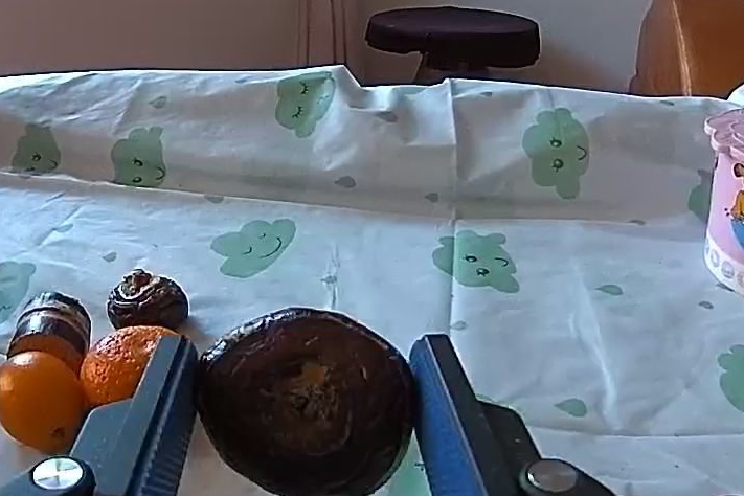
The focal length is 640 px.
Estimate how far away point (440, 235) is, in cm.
36.7
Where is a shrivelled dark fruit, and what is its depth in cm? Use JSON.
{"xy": [145, 299], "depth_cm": 28.1}
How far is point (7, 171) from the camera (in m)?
0.467
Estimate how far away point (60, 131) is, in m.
0.469
